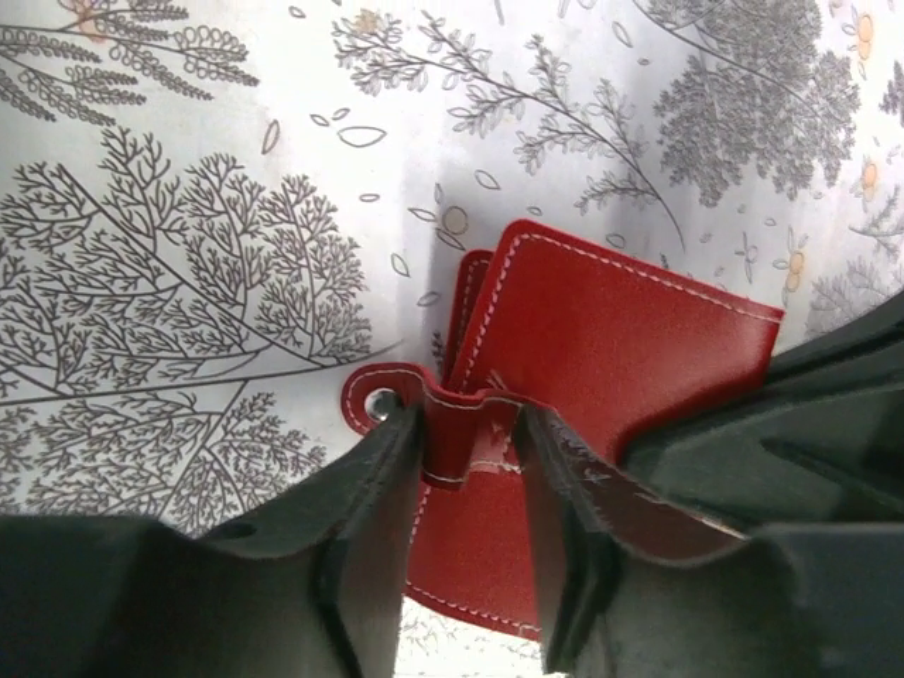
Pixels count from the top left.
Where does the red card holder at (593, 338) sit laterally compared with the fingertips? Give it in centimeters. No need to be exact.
3 right
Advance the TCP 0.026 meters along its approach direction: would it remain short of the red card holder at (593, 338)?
no
